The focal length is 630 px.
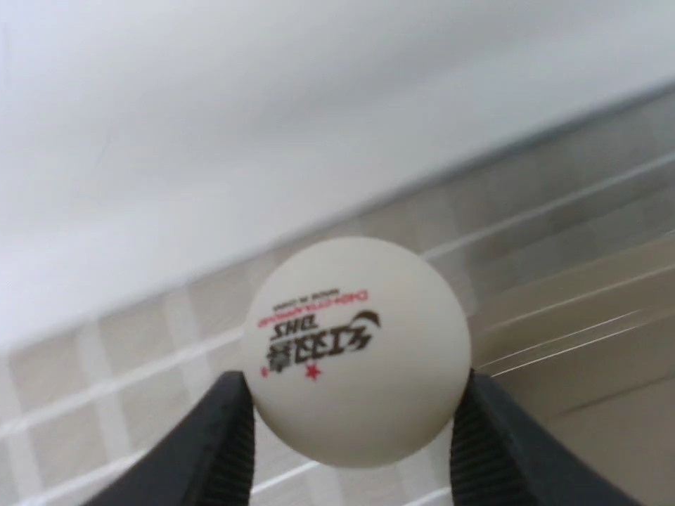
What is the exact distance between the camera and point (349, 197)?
321 mm

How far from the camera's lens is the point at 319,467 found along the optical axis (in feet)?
1.040

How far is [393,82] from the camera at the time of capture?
0.923ft

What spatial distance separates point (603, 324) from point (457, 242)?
81mm

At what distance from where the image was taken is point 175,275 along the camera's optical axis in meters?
0.324

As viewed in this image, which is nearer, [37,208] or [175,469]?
[175,469]

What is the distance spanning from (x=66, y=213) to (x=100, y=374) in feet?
0.282

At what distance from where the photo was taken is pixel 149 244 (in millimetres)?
311

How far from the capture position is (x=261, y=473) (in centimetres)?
31.6

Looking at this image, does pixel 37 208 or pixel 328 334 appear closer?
pixel 328 334

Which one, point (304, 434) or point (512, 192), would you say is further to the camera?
point (512, 192)

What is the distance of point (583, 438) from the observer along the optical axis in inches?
12.13

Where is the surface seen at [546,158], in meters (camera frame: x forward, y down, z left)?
(0.322, -0.048, -0.106)

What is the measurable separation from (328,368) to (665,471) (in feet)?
0.902

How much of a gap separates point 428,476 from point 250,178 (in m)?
0.171

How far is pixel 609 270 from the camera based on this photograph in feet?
1.030

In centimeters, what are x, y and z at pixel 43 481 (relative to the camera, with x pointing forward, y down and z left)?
(31.8, 11.4, 14.6)

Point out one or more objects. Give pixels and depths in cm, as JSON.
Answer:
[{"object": "white table tennis ball", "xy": [355, 351], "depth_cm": 9.8}]
